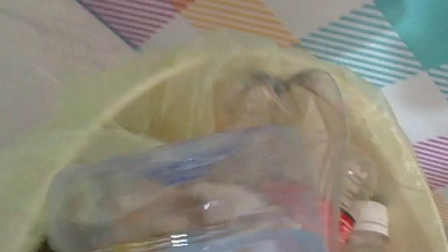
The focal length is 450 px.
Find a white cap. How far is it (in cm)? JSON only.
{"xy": [370, 214], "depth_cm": 29.5}
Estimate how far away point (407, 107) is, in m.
0.46
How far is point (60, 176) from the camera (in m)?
0.13
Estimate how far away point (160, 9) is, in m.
0.45
